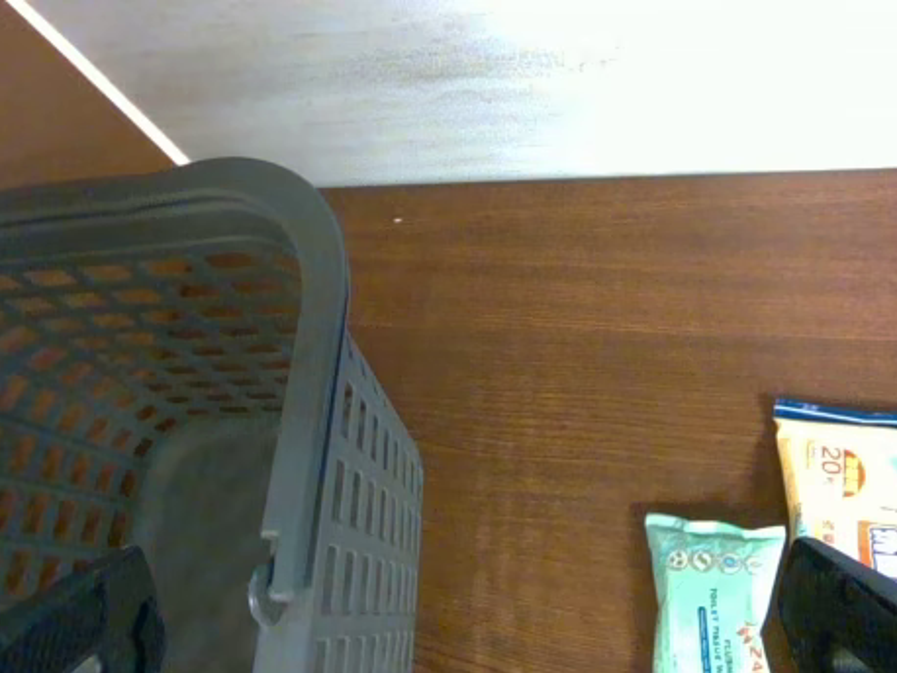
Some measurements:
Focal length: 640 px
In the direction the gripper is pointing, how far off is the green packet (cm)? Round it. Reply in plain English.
Approximately 23 cm.
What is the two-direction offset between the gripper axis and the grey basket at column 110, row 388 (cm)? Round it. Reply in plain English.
Move the gripper 26 cm left and 15 cm down.
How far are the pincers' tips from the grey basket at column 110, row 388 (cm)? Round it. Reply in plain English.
44 cm from the fingertips.
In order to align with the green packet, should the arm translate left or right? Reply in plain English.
My answer: right.
